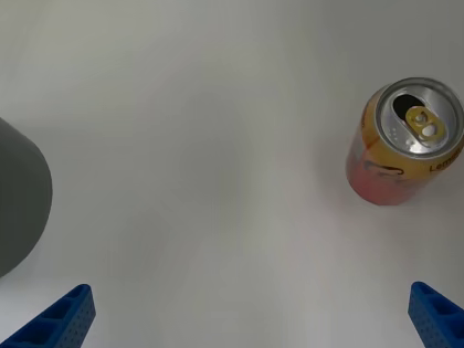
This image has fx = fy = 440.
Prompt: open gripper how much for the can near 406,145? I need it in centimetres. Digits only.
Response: 6.3

